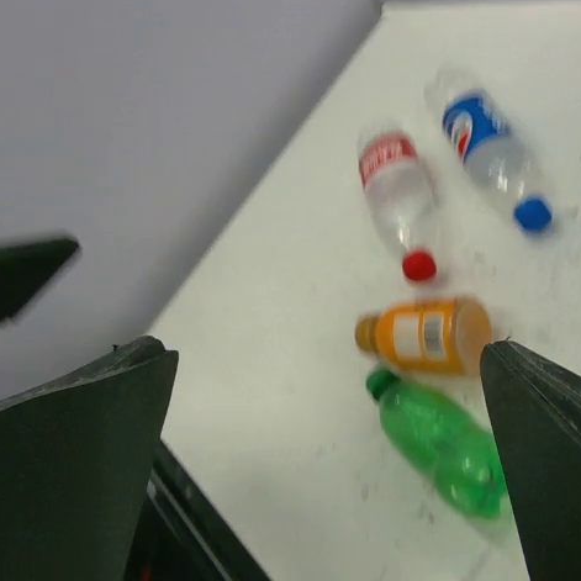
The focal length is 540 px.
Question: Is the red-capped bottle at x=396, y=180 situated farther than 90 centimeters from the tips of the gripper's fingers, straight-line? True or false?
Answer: false

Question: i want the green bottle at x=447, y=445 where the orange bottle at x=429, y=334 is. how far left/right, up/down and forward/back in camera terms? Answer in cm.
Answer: left 0.5 centimeters, up 7.5 centimeters, forward 4.4 centimeters

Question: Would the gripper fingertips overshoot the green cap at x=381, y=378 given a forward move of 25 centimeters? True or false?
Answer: true

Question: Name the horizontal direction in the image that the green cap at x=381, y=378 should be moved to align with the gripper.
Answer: left

